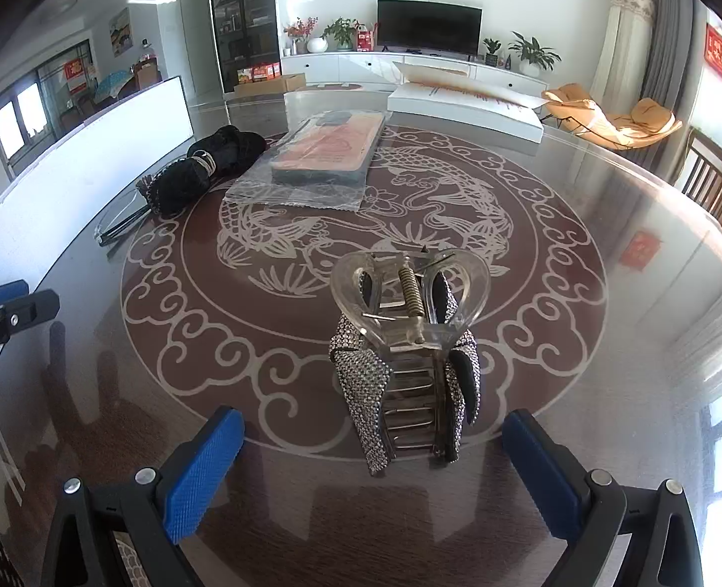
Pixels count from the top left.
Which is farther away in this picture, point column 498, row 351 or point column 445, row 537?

point column 498, row 351

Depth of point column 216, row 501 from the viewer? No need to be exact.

approx. 9 cm

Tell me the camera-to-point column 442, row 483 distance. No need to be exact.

approx. 9 cm

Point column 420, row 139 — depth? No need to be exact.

approx. 29 cm

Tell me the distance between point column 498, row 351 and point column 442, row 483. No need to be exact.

approx. 6 cm

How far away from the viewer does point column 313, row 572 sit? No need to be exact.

approx. 7 cm

